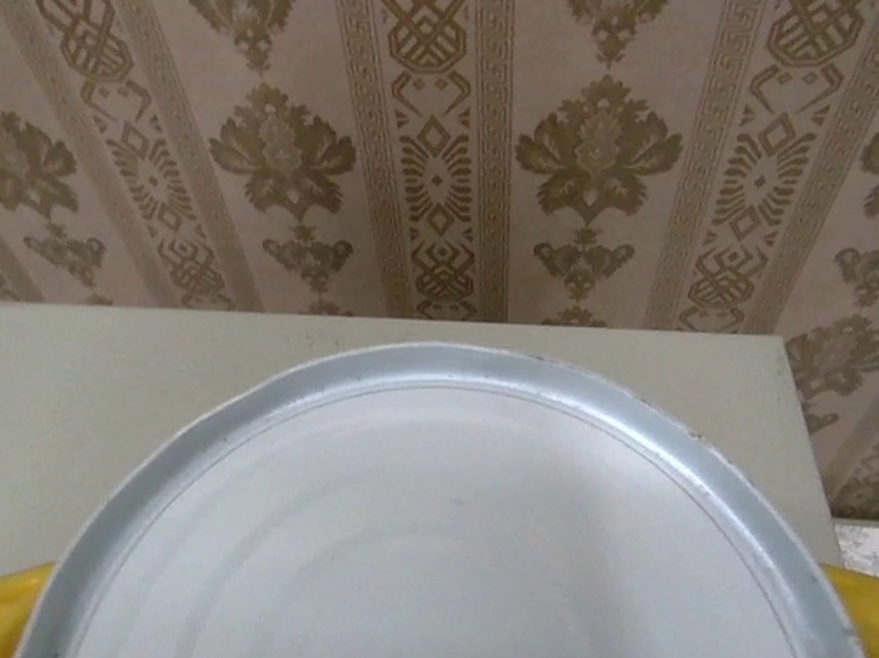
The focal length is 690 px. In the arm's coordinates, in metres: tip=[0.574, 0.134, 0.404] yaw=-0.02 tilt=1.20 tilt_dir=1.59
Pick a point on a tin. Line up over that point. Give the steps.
Tin: at (419, 573)
Where the gripper would land: (414, 587)
Error right in the image ≈ 0.003 m
Error up in the image ≈ -0.011 m (as if seen from straight overhead; perspective puts the point's pixel above the landing spot)
Image right, in the arm's axes = (cos(yaw), sin(yaw)) = (cos(-0.02), sin(-0.02)) = (1.000, -0.020)
Image up, in the arm's axes = (-sin(yaw), cos(yaw)) = (0.020, 1.000)
Move = error right · image right + error up · image up = 0.003 · (1.000, -0.020) + (-0.011) · (0.020, 1.000) = (0.003, -0.011) m
New position = tip + move = (0.574, 0.134) + (0.003, -0.011) = (0.577, 0.123) m
Length of the move = √(0.003² + (-0.011)²) = 0.011 m
Already lined up (within 0.02 m)? 0.011 < 0.02, so yes
